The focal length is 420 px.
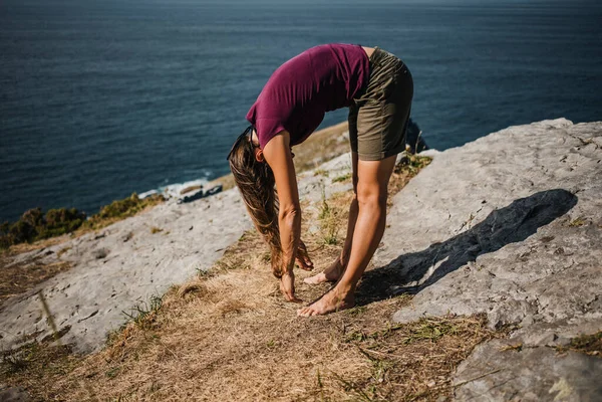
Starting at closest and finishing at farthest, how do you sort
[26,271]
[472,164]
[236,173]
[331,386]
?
1. [331,386]
2. [236,173]
3. [472,164]
4. [26,271]

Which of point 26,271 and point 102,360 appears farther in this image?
point 26,271

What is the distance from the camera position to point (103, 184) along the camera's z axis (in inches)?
1339

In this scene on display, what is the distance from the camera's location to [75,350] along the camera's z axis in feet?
16.6

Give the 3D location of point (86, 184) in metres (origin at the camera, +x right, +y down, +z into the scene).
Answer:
(-17.14, -1.32, 33.97)

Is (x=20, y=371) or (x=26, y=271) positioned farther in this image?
(x=26, y=271)

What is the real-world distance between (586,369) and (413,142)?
2984 cm

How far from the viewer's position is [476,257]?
439cm

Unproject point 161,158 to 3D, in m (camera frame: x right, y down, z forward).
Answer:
(-13.30, -4.05, 40.34)

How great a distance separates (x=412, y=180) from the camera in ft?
23.2

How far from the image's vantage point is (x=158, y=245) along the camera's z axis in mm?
8312

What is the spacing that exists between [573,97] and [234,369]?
202ft

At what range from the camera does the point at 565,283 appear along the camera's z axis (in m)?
3.38

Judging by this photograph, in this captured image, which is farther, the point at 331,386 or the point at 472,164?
the point at 472,164

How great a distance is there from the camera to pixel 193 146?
1735 inches

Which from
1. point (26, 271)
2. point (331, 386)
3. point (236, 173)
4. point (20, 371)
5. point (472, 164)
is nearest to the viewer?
point (331, 386)

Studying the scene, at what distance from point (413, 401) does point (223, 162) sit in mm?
38799

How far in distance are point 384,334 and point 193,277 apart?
10.1 ft

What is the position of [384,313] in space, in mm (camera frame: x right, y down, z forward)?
(779, 1040, 3945)

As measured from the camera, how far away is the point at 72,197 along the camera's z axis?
1244 inches

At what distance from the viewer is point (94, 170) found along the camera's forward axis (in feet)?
120

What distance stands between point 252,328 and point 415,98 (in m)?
58.6

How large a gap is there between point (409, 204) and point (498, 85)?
67.7m
